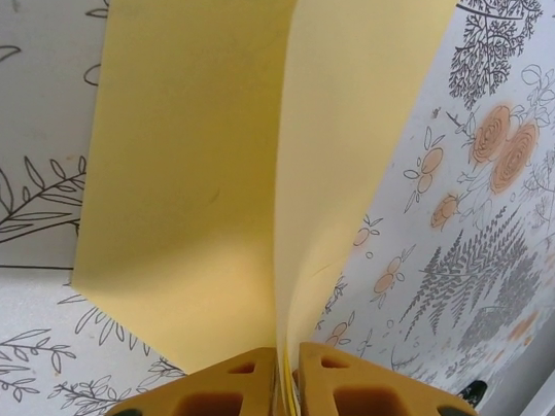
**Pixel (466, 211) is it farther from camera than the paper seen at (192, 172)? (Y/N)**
Y.

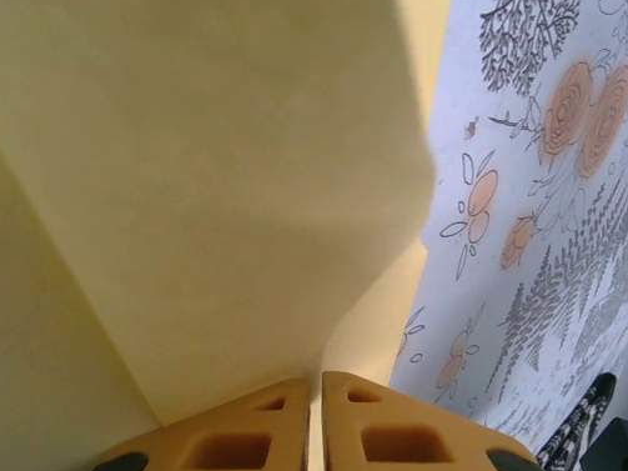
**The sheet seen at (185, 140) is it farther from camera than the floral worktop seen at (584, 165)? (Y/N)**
N.

